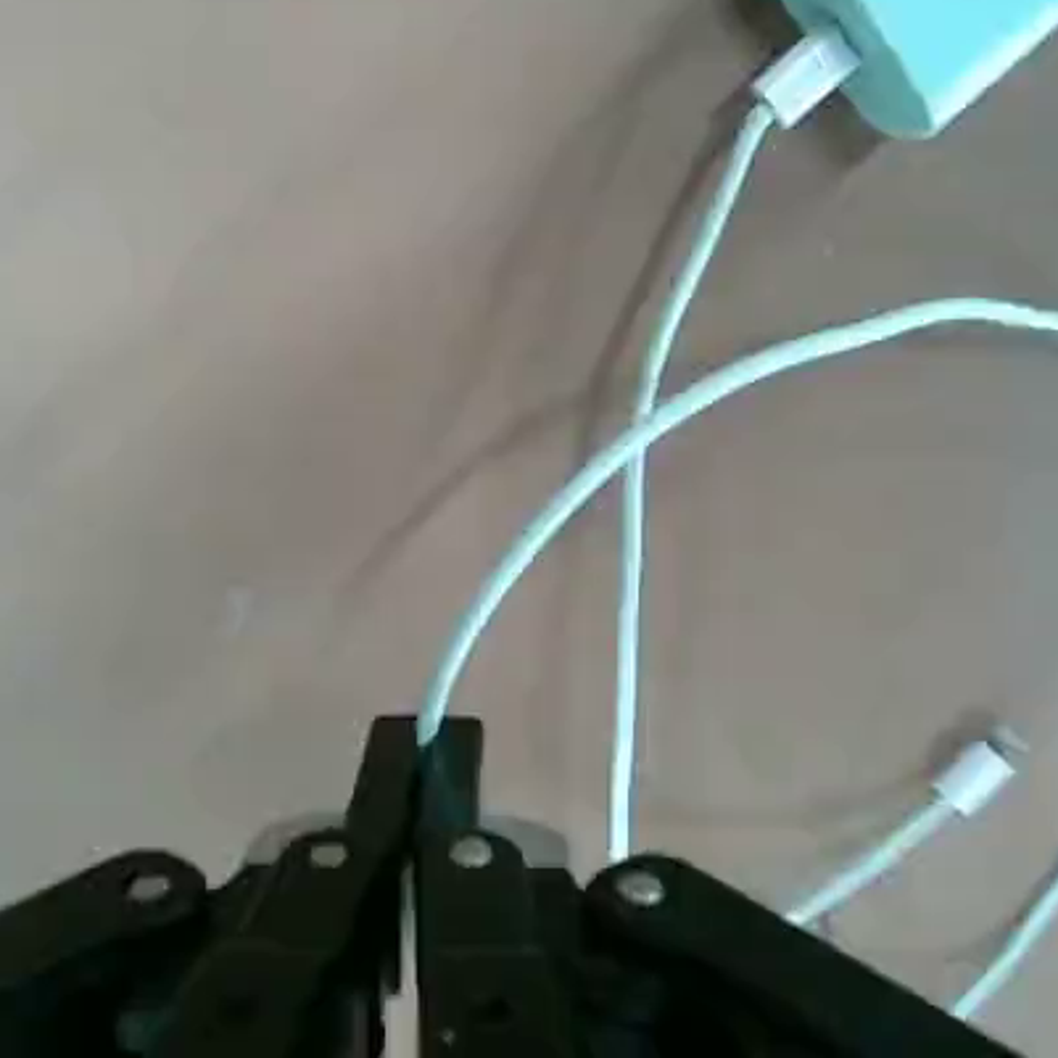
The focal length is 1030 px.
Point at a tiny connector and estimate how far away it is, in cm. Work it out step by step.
Position in the image: (816, 67)
Opposite edges: (769, 106), (846, 41)
Size in the image = √((846 - 769)² + (106 - 41)²) = 101 px
Physical size ≈ 1.7 cm
Depth = focal length × physical size / size in the image = 1030 × 1.7 / 101 = 17.3 cm
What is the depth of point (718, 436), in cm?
21.4
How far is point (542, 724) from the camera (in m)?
0.233
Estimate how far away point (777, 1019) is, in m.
0.084
